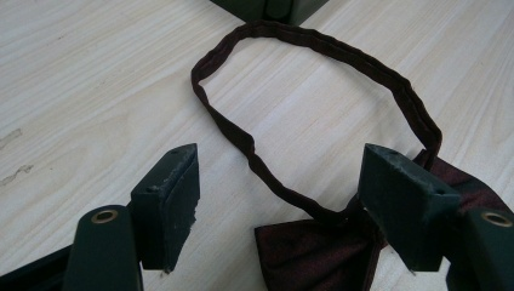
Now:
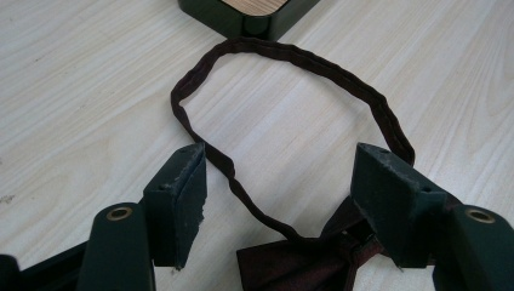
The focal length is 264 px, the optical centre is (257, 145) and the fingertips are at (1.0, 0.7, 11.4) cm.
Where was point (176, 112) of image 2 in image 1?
[196, 90]
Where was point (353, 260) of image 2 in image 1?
[378, 238]
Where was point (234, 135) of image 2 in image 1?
[253, 115]
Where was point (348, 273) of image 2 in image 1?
[371, 254]
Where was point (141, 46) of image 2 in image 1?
[162, 28]
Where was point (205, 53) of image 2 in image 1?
[226, 35]
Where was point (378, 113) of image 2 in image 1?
[401, 97]
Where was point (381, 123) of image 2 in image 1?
[404, 107]
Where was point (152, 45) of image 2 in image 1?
[173, 27]
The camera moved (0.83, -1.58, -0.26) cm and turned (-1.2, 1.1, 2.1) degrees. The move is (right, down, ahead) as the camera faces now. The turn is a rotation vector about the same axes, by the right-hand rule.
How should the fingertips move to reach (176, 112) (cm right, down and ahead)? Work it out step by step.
Same point in image 1: (196, 90)
Lens distortion: small
With the camera's turn undone = (196, 90) rotated by (1.2, -1.1, -2.1) degrees = (188, 86)
Parallax in y = 86 − 112 = -26 px
Pixels from centre = 86 − 145 = -59 px
Depth = (focal length × move down − pixels from centre × move ahead) / parallax = (264 × (-1.58) − (-59) × (-0.26)) / (-26) = (-417.12 − 15.34) / (-26) = -432.46 / (-26) = 16.6 cm
Right of the camera = (x − centre x) × depth / focal length = (176 − 257) × 16.6 / 264 = -5.1 cm
Down from the camera = (y − centre y) × depth / focal length = (112 − 145) × 16.6 / 264 = -2.1 cm
From the fingertips = (right, down, depth) − fingertips = (-5.1, -2.1, 16.6) − (1.0, 0.7, 11.4) = (-6.1, -2.8, 5.2) cm
Between the fingers? no
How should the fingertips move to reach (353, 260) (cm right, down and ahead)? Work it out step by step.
Same point in image 1: (378, 238)
Lens distortion: small
With the camera's turn undone = (378, 238) rotated by (1.2, -1.1, -2.1) degrees = (374, 227)
Parallax in y = 227 − 260 = -33 px
Pixels from centre = 227 − 145 = 82 px
Depth = (focal length × move down − pixels from centre × move ahead) / parallax = (264 × (-1.58) − 82 × (-0.26)) / (-33) = (-417.12 − (-21.32)) / (-33) = -395.8 / (-33) = 12.0 cm
Right of the camera = (x − centre x) × depth / focal length = (353 − 257) × 12.0 / 264 = 4.4 cm
Down from the camera = (y − centre y) × depth / focal length = (260 − 145) × 12.0 / 264 = 5.2 cm
From the fingertips = (right, down, depth) − fingertips = (4.4, 5.2, 12.0) − (1.0, 0.7, 11.4) = (3.4, 4.5, 0.6) cm
Between the fingers? no
